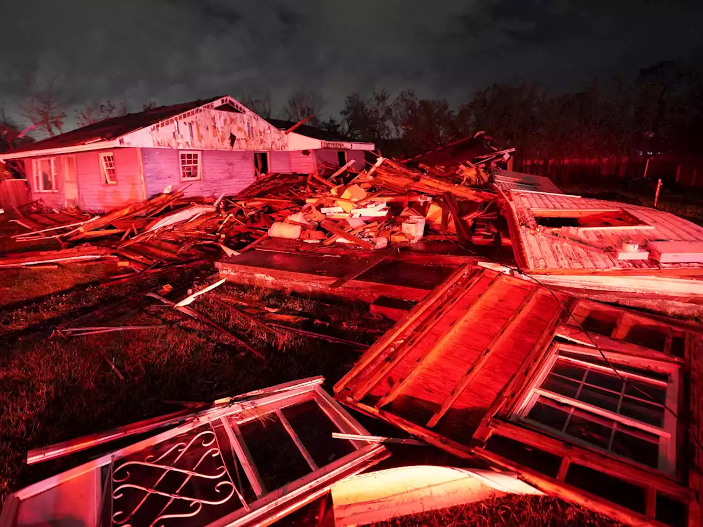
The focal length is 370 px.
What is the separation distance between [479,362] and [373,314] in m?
2.44

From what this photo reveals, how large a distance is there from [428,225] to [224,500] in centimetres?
760

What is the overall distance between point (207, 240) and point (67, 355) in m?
6.12

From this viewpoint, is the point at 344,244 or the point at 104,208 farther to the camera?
the point at 104,208

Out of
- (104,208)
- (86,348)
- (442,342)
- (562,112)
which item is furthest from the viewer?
(562,112)

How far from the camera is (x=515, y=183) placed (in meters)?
11.0

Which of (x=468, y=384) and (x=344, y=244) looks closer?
(x=468, y=384)

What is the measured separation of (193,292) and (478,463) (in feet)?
20.0

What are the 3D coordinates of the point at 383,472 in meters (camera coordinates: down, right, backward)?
(1.60, 0.25, -2.83)

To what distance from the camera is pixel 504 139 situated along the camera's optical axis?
1255 inches

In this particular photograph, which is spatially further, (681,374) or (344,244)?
(344,244)

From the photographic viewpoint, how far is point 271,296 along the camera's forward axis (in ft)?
22.7

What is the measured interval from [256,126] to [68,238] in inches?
377

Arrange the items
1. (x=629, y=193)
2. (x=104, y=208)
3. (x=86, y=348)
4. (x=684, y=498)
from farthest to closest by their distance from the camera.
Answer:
(x=629, y=193) → (x=104, y=208) → (x=86, y=348) → (x=684, y=498)

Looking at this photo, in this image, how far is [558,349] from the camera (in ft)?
12.8

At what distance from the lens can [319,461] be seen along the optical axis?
10.3 feet

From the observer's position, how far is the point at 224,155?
1624 cm

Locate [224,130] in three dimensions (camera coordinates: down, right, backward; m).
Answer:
(-5.64, -5.39, -15.77)

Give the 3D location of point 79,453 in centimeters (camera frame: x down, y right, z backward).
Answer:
(174, -248, -341)

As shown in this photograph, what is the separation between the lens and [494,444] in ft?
9.35

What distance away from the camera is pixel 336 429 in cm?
343

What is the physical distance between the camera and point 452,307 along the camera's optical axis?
16.1ft

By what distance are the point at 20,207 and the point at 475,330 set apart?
2123 cm
